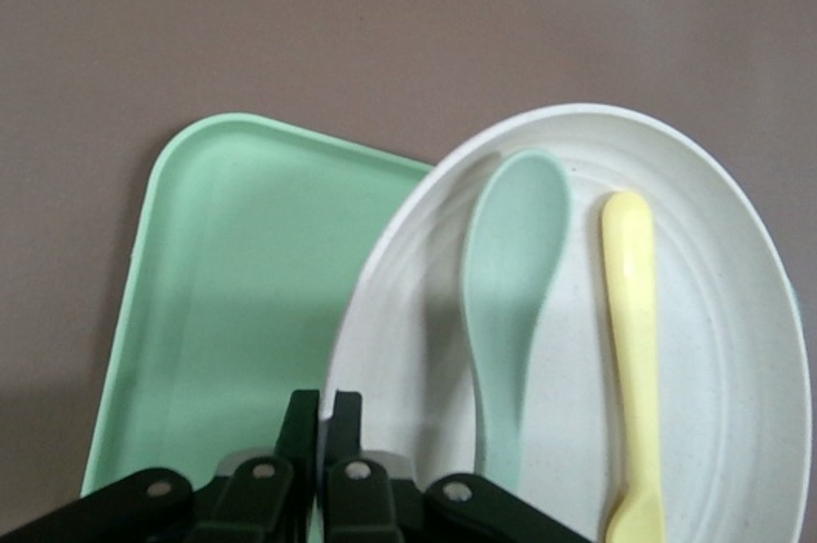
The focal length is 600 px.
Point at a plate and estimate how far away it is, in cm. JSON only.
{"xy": [734, 364], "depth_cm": 20.4}
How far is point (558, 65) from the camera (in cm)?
30.7
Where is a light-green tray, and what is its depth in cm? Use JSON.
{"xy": [267, 213], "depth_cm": 23.6}
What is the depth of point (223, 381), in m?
0.224
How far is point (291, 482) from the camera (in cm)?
11.5
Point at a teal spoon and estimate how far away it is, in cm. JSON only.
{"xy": [518, 229], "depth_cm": 17.7}
